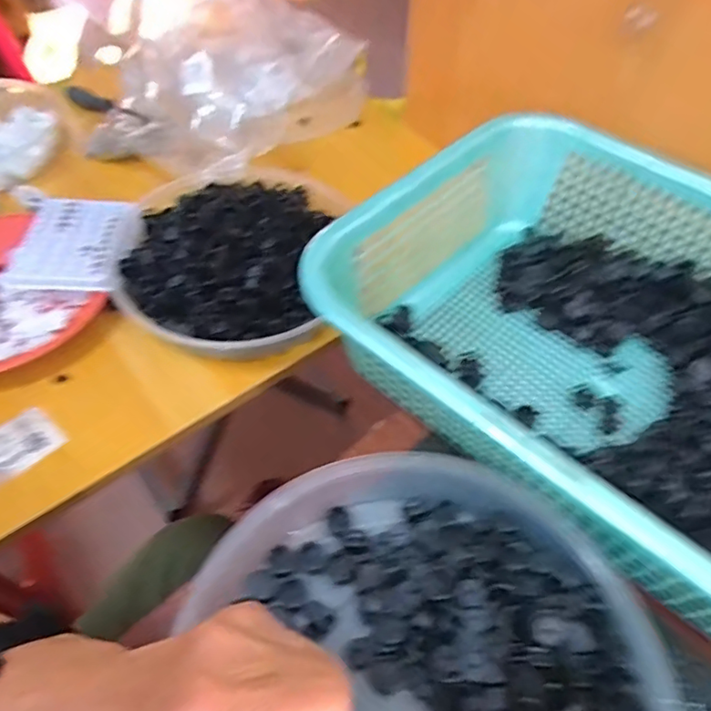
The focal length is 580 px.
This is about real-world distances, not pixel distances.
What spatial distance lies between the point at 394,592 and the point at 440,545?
0.037 meters

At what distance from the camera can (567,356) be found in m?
0.442

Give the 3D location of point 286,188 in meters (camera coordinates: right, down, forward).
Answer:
(-0.068, -0.166, 0.574)

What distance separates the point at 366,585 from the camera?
314 millimetres

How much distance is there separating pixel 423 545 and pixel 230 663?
0.531 feet

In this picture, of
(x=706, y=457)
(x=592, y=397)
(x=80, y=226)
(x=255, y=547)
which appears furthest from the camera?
(x=80, y=226)

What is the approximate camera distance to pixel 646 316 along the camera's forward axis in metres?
0.458

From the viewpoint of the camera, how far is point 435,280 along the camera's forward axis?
0.495 meters

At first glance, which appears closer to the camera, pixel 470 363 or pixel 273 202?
pixel 470 363

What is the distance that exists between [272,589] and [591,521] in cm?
18.4

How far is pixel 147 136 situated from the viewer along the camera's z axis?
0.656m

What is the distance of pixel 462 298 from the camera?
0.483 m

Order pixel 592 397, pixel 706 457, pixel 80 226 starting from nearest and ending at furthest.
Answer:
pixel 706 457, pixel 592 397, pixel 80 226

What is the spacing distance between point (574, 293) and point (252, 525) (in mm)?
309

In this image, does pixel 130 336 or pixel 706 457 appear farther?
pixel 130 336

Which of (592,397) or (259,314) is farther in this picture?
(259,314)

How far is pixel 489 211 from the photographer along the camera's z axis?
0.519m

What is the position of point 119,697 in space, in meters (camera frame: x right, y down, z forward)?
(-0.079, 0.115, 0.193)

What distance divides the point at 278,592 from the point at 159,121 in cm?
55.5

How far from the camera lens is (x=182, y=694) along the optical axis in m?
0.178

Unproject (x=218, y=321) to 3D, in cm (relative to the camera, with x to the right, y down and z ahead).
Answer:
(-11.4, -2.8, 47.8)

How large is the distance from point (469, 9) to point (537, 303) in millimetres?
302

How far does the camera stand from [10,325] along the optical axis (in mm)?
507
